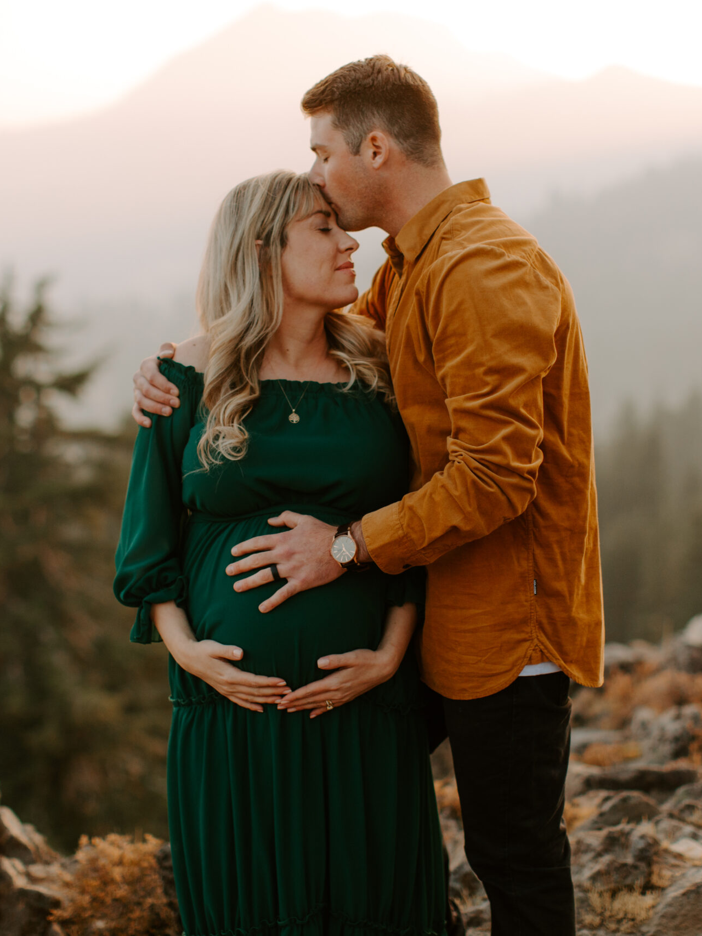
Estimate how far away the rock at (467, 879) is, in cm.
436.7
